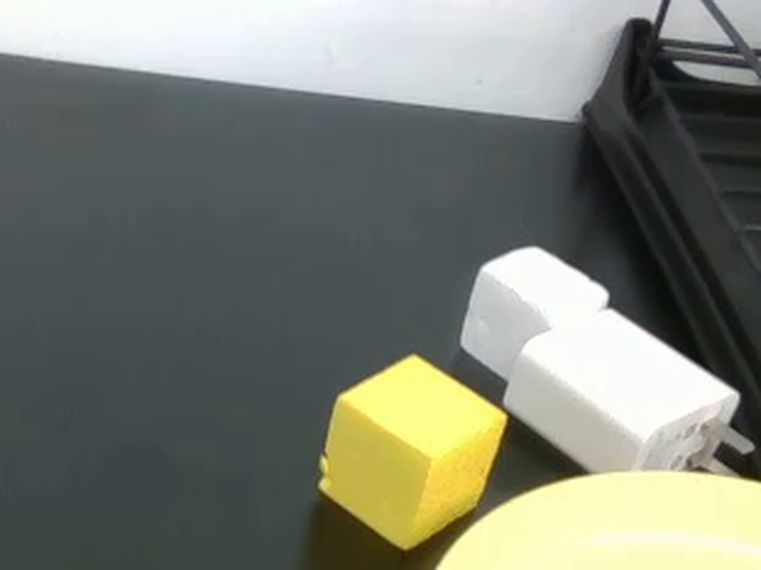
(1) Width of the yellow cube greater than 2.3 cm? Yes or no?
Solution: yes
